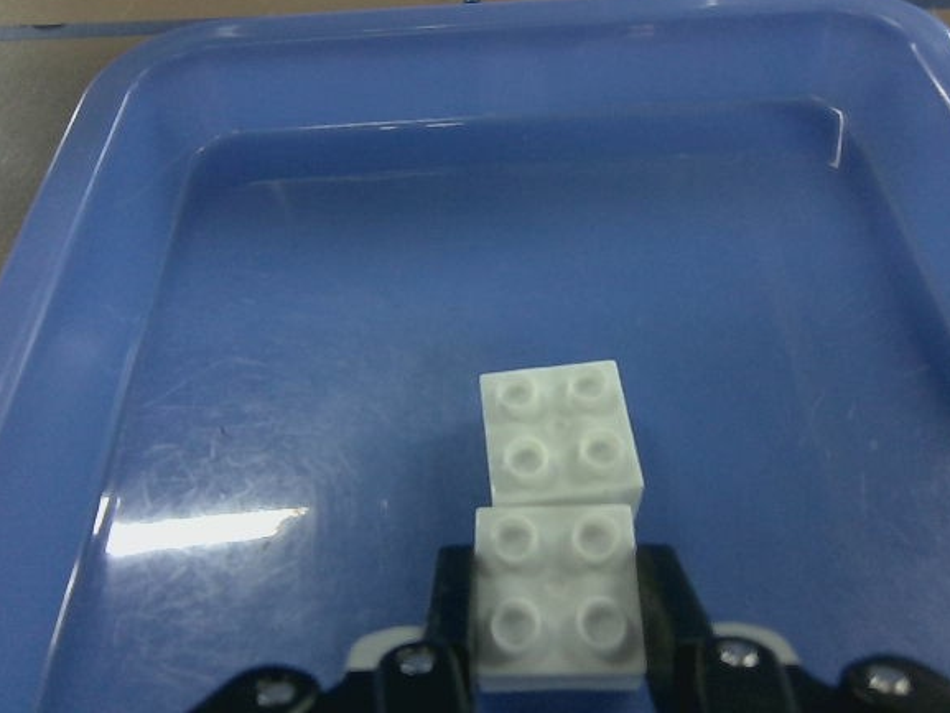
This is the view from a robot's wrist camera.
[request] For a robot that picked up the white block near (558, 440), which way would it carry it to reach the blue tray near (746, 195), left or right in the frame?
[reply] right
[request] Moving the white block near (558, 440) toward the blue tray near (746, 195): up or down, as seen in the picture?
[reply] up
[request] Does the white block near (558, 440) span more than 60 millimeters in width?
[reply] No
